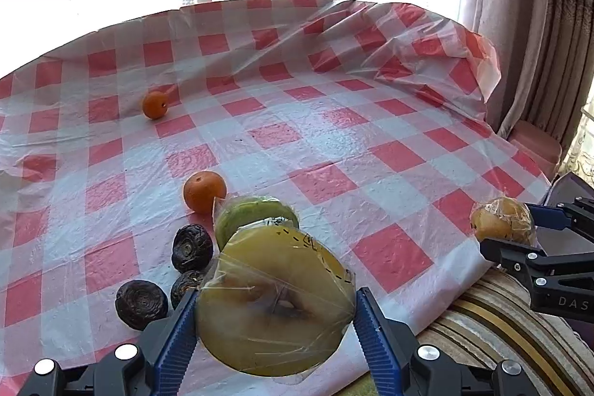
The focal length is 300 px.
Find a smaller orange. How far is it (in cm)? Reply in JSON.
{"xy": [156, 101], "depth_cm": 41.5}
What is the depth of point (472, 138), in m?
0.384
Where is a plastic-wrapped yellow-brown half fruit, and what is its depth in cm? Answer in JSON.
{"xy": [273, 310], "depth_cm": 10.7}
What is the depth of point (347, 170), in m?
0.321
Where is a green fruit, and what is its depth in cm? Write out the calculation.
Position in the image: (244, 210)
Edge pixels: (214, 228), (288, 206)
Size in the image = sqrt((288 - 214)**2 + (228 - 206)**2) = 77 px
Physical size ~ 5.5 cm
Distance from the camera = focal length * physical size / size in the image = 300 * 5.5 / 77 = 21.4 cm
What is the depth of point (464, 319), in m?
0.192
